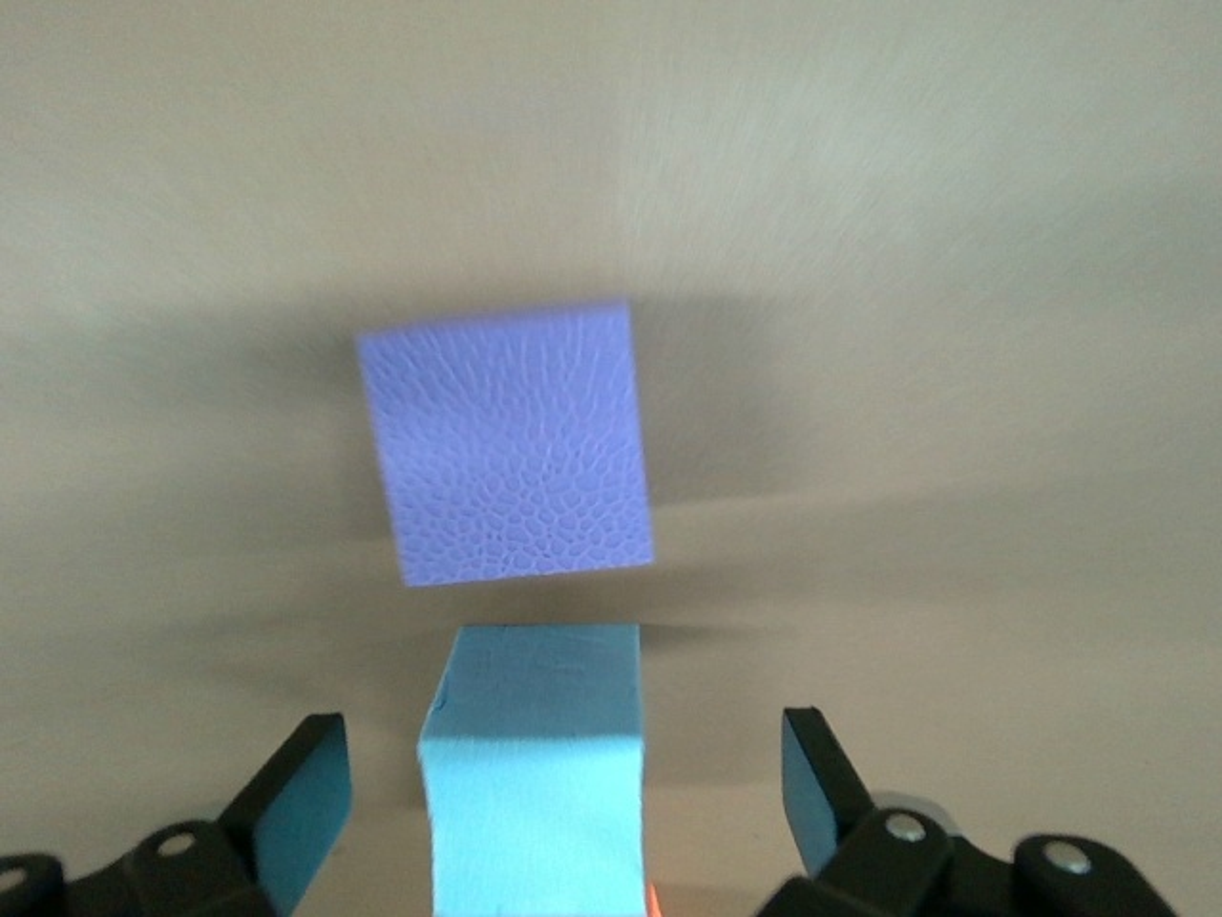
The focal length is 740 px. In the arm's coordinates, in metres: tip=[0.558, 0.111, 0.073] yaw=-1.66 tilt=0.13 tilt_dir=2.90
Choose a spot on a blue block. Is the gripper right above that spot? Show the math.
Blue block: at (535, 765)
Spot straight below the gripper: (584, 591)
Gap right in the image ≈ -0.009 m
Gap up in the image ≈ -0.015 m
Image right, in the arm's axes = (cos(yaw), sin(yaw)) = (cos(-1.66), sin(-1.66)) = (-0.089, -0.996)
Image up, in the arm's axes = (-sin(yaw), cos(yaw)) = (0.996, -0.089)
Move = gap right × image right + gap up × image up = -0.009 × (-0.089, -0.996) + (-0.015) × (0.996, -0.089) = (-0.014, 0.010) m
Target = tip + move = (0.558, 0.111) + (-0.014, 0.010) = (0.544, 0.121) m
Distance to move = √((-0.014)² + 0.010²) = 0.017 m
Lined up (within 0.02 m)? 0.017 < 0.02, so yes
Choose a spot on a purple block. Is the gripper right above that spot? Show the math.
Purple block: at (508, 444)
Spot straight below the gripper: (584, 591)
Gap right in the image ≈ -0.012 m
Gap up in the image ≈ 0.062 m
Image right, in the arm's axes = (cos(yaw), sin(yaw)) = (cos(-1.66), sin(-1.66)) = (-0.089, -0.996)
Image up, in the arm's axes = (-sin(yaw), cos(yaw)) = (0.996, -0.089)
Move = gap right × image right + gap up × image up = -0.012 × (-0.089, -0.996) + 0.062 × (0.996, -0.089) = (0.063, 0.006) m
Target = tip + move = (0.558, 0.111) + (0.063, 0.006) = (0.621, 0.117) m
Distance to move = √(0.063² + 0.006²) = 0.063 m
Lined up (within 0.02 m)? 0.063 ≥ 0.02, so no
